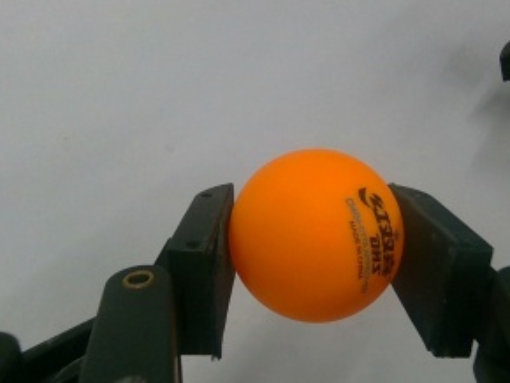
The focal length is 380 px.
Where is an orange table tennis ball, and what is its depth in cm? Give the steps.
Pixel: (315, 220)
Edge pixels: (229, 235), (401, 235)
Size in pixels = 401 - 229 = 172 px
Real size: about 4.0 cm
Depth = focal length * real size / size in pixels = 380 * 4.0 / 172 = 8.8 cm
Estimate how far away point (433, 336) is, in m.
0.08
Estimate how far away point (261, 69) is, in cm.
23.9
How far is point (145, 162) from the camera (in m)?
0.19
